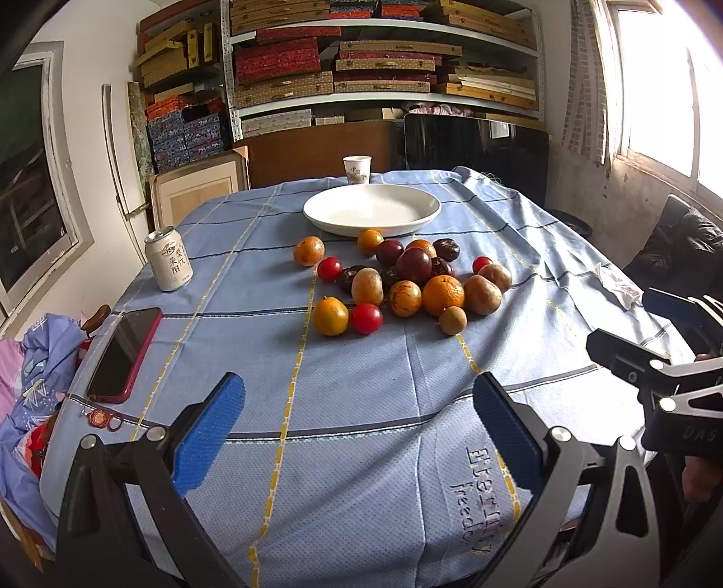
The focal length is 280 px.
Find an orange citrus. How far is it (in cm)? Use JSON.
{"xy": [443, 292], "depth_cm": 27.7}
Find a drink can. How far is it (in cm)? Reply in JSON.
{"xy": [166, 256], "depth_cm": 34.0}
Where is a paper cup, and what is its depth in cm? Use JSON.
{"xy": [357, 166], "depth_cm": 64.9}
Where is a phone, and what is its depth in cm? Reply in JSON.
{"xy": [126, 358], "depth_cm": 25.0}
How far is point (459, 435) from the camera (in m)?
0.17
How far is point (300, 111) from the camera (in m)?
1.26
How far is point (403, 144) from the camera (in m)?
1.32
